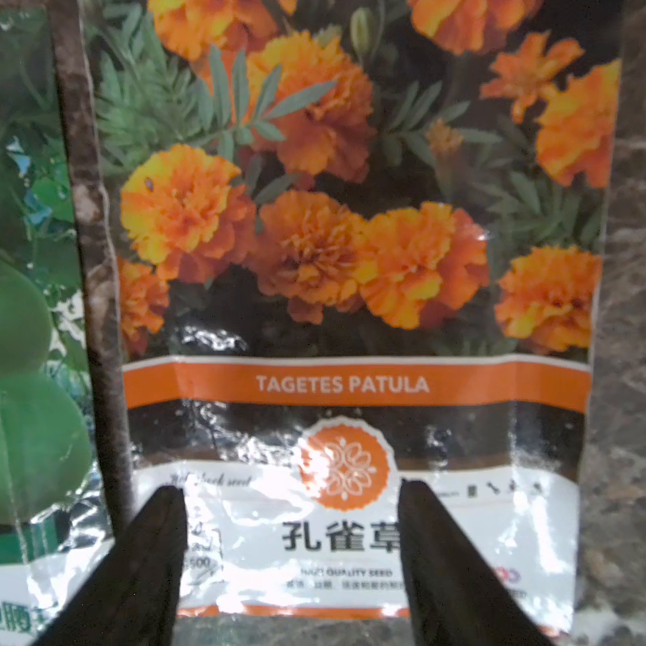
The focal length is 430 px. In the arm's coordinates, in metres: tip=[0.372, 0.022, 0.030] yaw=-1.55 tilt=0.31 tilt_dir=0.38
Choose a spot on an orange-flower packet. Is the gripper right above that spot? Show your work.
Orange-flower packet: pixel (343, 145)
Spot straight below the gripper: (299, 464)
Gap right in the image ≈ 0.010 m
Gap up in the image ≈ 0.074 m
Image right, in the arm's axes = (cos(yaw), sin(yaw)) = (cos(-1.55), sin(-1.55)) = (0.021, -1.000)
Image up, in the arm's axes = (-sin(yaw), cos(yaw)) = (1.000, 0.021)
Move = gap right · image right + gap up · image up = 0.010 · (0.021, -1.000) + 0.074 · (1.000, 0.021) = (0.074, -0.008) m
Goal = tip + move = (0.372, 0.022) + (0.074, -0.008) = (0.446, 0.014) m
Distance to move = √(0.074² + (-0.008)²) = 0.074 m
Lined up (within 0.02 m)? 0.074 ≥ 0.02, so no
